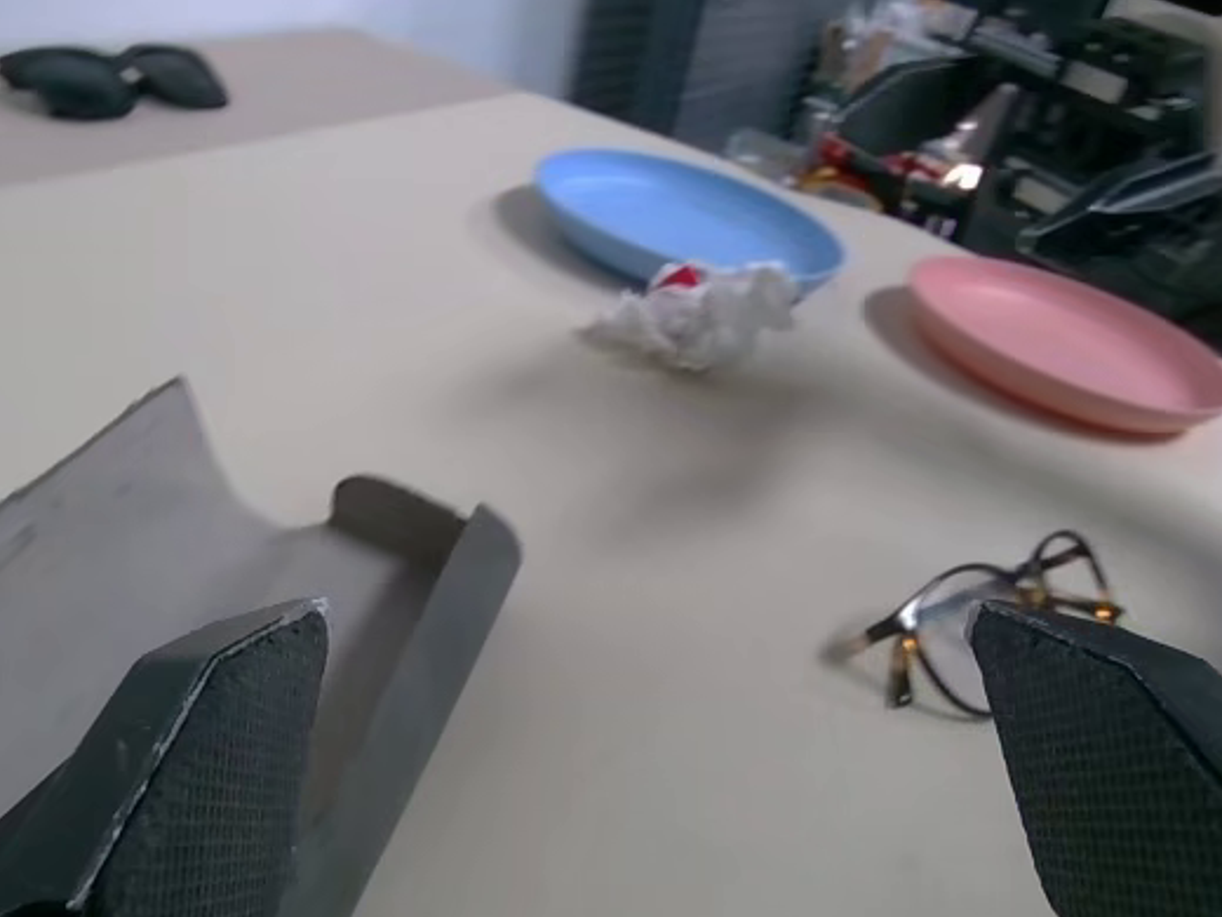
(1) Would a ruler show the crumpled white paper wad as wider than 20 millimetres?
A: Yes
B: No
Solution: A
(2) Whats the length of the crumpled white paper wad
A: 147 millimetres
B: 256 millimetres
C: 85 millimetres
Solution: C
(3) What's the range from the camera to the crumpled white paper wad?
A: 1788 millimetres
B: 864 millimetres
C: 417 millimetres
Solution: C
